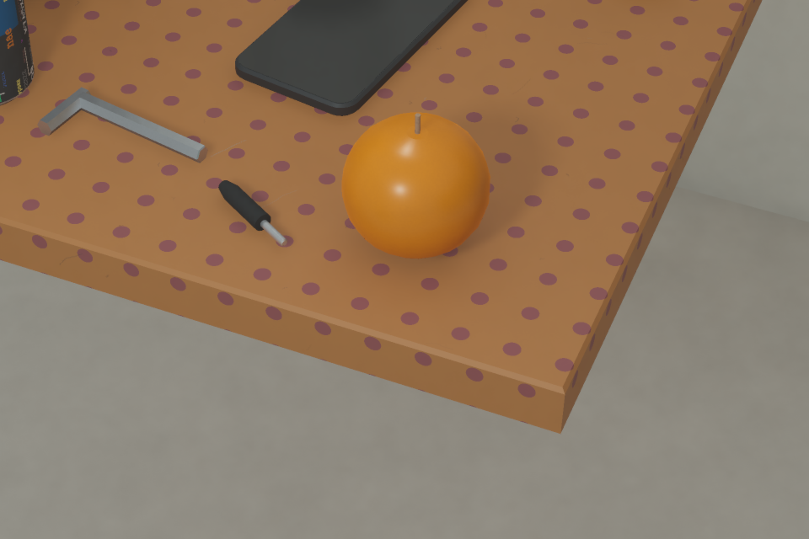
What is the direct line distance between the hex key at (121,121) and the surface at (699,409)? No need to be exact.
89 centimetres.

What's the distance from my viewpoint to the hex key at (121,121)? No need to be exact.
94 centimetres.

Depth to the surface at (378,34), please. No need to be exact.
99 centimetres.

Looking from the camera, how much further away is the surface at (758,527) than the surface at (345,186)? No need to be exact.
75 centimetres.

